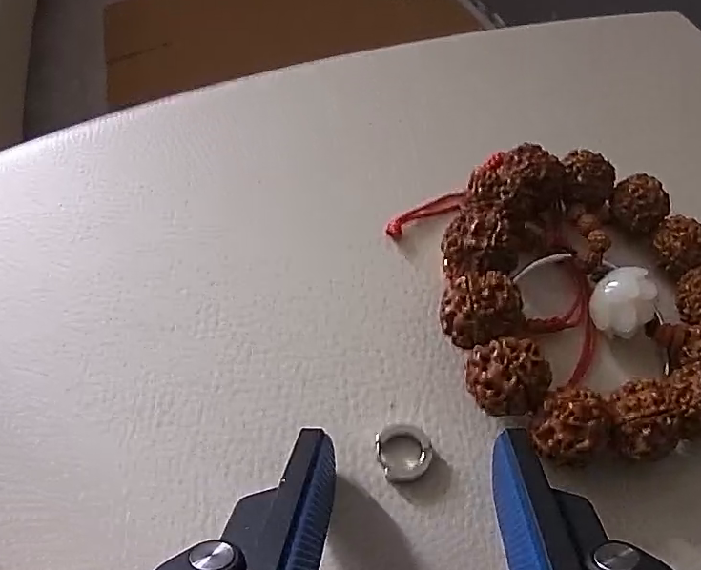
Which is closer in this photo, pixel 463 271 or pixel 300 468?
pixel 300 468

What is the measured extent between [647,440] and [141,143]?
0.168 meters

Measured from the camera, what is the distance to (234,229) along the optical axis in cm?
16.0

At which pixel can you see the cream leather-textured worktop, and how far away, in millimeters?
(177,298), 148 millimeters

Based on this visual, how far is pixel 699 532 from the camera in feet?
0.367

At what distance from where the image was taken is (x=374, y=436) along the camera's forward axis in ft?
0.421

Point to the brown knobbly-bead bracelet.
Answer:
(596, 308)

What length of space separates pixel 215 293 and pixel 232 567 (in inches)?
3.49

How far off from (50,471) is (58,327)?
0.039 metres

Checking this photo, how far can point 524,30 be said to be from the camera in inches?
8.52

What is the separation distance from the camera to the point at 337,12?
3.244 ft

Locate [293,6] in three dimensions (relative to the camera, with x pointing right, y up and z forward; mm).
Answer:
(-115, 517, 1005)

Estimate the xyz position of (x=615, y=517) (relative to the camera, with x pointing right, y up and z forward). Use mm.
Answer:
(59, -53, 116)

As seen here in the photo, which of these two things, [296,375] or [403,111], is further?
[403,111]

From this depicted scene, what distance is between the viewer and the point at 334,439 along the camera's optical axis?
0.420 ft

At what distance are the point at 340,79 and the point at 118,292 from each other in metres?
0.105

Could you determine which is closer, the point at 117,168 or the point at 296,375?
the point at 296,375

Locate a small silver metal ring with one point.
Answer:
(400, 453)

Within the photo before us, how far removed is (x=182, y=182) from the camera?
6.69 inches

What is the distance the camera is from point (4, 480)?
0.119m
